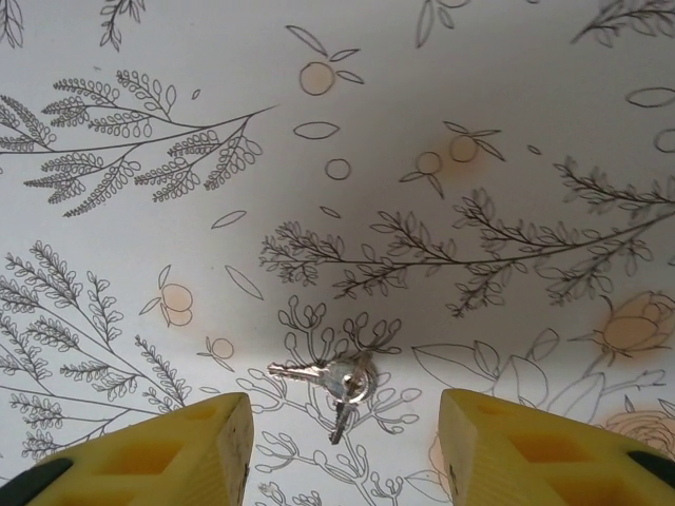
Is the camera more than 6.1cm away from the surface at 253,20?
yes
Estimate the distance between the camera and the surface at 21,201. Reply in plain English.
About 11.8cm.
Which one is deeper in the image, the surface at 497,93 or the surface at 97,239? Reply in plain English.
The farther one is the surface at 97,239.
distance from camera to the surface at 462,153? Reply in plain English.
Looks like 10.2cm.
